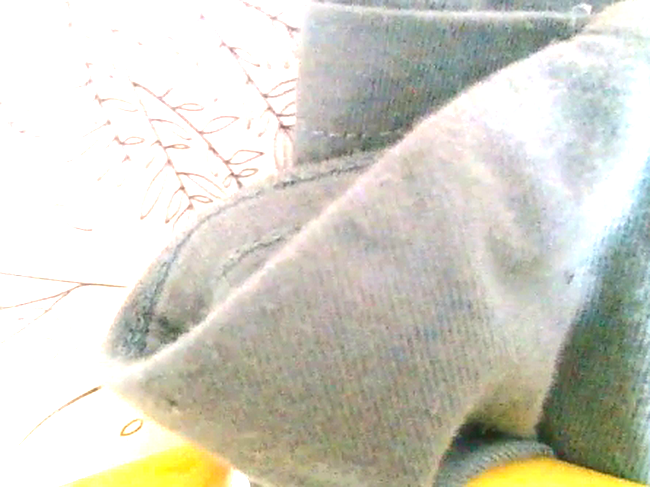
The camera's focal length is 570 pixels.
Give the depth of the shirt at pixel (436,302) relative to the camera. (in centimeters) 7.6 centimetres or so.
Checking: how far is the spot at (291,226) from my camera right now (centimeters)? I'd say 8.1 centimetres.
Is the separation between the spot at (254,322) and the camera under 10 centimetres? yes
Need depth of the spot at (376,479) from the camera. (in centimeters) Roughly 7.8 centimetres.
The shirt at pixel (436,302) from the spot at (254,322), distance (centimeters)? Somewhere around 2.4 centimetres.
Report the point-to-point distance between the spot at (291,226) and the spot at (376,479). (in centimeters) Straight line: 3.7 centimetres.
